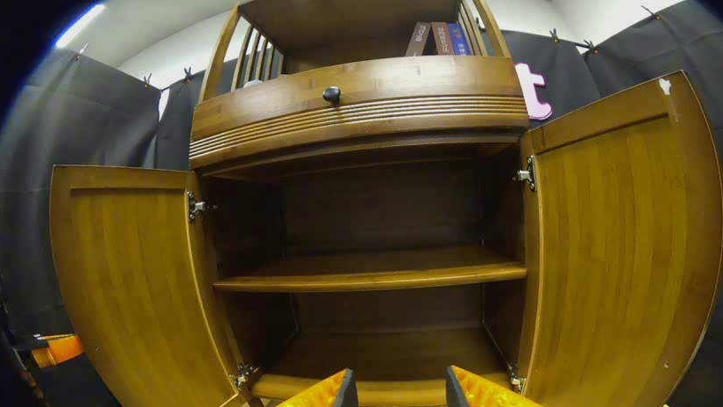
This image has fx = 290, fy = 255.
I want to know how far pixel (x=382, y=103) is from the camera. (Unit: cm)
Roughly 41.4cm from the viewpoint.
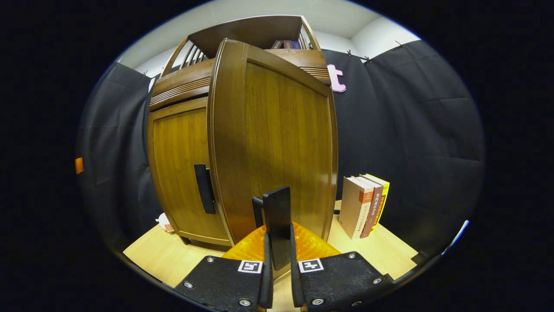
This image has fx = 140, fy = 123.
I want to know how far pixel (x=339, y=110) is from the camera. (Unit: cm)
Roughly 90.4cm from the viewpoint.
